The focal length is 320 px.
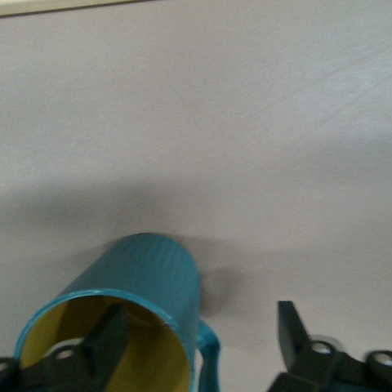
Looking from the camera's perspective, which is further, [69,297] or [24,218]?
[24,218]

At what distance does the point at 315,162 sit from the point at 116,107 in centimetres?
13.9

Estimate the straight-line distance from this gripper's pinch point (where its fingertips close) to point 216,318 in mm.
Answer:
78

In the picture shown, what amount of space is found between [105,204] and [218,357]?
140mm

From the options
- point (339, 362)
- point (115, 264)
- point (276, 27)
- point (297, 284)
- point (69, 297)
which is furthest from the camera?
point (297, 284)

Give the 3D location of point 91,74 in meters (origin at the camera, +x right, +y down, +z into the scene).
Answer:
(-0.068, -0.080, 0.214)

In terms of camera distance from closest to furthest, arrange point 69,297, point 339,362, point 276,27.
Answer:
point 339,362 → point 69,297 → point 276,27

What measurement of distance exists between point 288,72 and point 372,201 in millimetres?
107

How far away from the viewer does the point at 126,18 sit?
207 mm

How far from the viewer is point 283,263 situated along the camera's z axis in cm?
22.4

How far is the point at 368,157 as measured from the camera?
0.208 metres

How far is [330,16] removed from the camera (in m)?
0.197

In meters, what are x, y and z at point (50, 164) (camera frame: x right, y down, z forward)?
(-0.100, -0.022, 0.226)

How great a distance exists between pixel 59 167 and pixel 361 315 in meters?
0.243

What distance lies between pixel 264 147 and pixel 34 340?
0.170 m

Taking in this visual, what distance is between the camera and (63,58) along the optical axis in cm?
21.4

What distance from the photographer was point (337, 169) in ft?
0.692

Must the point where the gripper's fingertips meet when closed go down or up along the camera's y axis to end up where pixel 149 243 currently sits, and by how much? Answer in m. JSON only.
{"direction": "up", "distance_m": 0.030}

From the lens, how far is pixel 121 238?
22.9 centimetres

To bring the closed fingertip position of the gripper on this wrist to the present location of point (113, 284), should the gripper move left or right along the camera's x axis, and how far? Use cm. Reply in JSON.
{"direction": "left", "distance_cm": 4.2}

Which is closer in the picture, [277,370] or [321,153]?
[321,153]

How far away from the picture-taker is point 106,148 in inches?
8.68

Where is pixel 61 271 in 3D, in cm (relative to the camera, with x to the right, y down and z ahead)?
(-9.7, 5.5, 23.7)

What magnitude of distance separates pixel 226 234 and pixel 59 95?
0.482 feet

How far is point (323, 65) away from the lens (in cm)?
20.2

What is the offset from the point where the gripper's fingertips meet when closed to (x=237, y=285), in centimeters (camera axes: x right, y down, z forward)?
(2.7, 0.5, 6.5)

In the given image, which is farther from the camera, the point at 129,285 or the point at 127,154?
the point at 127,154
